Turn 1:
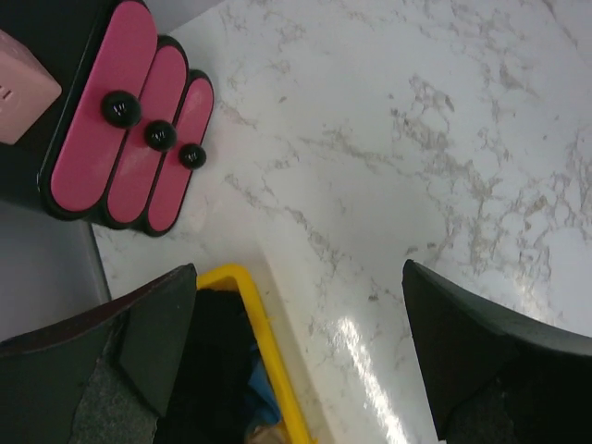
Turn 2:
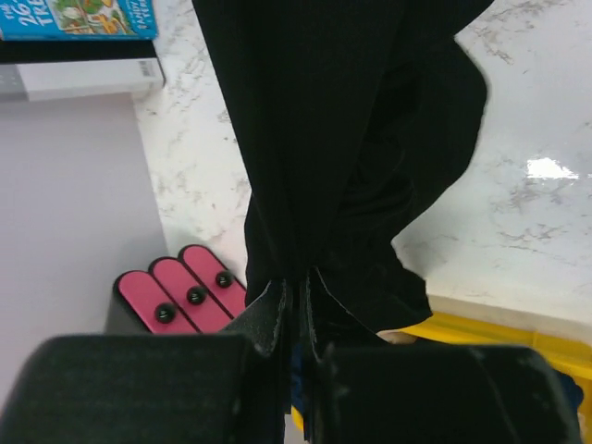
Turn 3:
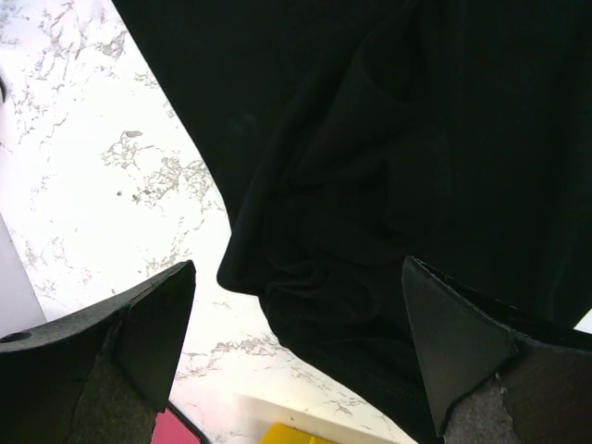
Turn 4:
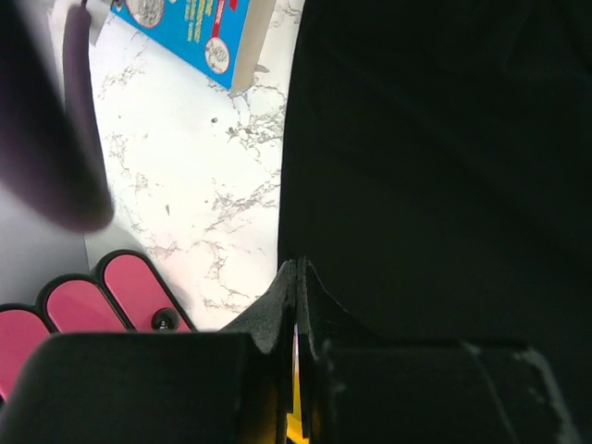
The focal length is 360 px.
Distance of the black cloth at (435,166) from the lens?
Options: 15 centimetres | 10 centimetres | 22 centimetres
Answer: 22 centimetres
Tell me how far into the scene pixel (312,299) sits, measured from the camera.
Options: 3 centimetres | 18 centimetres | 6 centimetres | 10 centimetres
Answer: 10 centimetres
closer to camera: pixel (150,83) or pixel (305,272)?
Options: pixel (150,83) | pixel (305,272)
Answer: pixel (305,272)
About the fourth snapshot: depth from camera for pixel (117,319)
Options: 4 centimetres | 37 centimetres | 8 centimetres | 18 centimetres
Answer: 37 centimetres
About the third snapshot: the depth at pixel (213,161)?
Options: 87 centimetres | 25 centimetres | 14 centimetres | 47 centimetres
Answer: 25 centimetres
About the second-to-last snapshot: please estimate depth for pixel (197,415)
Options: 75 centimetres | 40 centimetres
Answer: 40 centimetres
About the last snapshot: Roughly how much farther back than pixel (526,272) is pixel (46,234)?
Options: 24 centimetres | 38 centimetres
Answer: 24 centimetres
